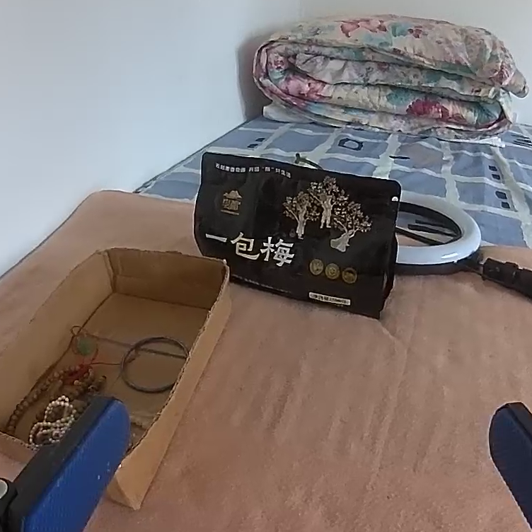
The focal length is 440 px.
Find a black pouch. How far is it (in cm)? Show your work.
Pixel: (300, 232)
Endpoints: (284, 294), (306, 167)
Span in the image = sqrt((306 - 284)**2 + (294 - 167)**2) = 129 px
Actual span ~ 14.3 cm
Depth = focal length * actual span / span in the image = 440 * 14.3 / 129 = 48.8 cm
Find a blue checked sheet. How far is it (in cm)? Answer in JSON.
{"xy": [528, 191], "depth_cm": 82.3}
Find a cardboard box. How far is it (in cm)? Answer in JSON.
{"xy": [126, 296], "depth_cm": 48.5}
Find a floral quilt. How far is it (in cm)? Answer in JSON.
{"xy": [409, 76], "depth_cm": 104.3}
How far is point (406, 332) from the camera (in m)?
0.45
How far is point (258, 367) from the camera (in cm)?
40.7
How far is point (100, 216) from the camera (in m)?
0.64
